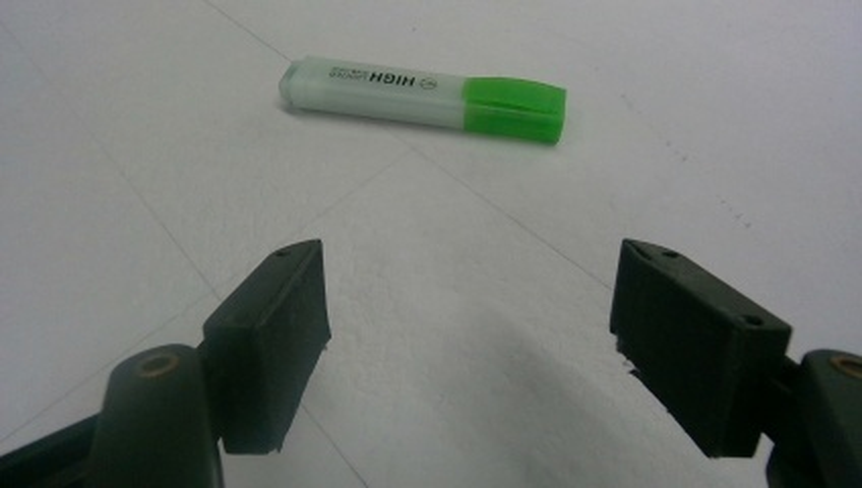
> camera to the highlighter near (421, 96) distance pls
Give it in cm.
18.1 cm from the camera.
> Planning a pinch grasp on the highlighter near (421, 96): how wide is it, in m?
I'd estimate 0.022 m.
